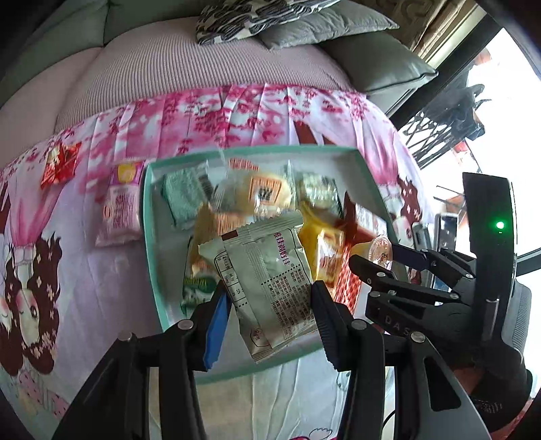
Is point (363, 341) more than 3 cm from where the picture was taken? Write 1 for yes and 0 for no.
1
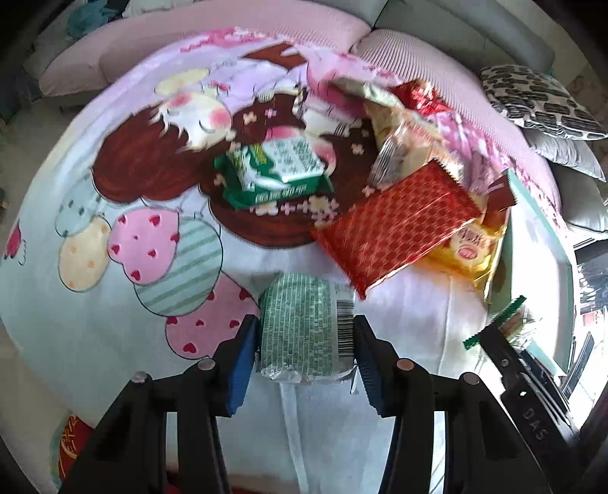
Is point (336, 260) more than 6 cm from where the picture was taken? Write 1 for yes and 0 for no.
1
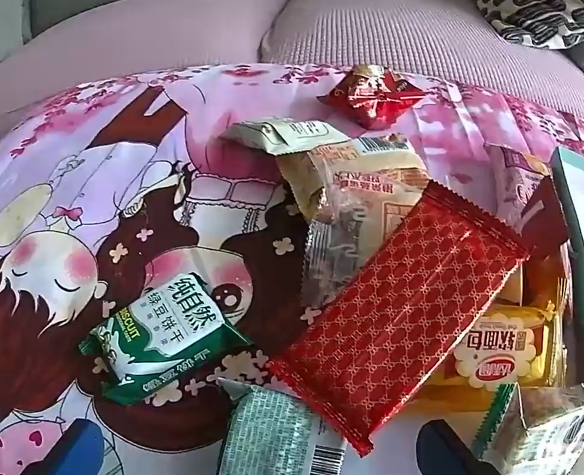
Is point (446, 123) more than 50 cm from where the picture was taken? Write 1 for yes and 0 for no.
0
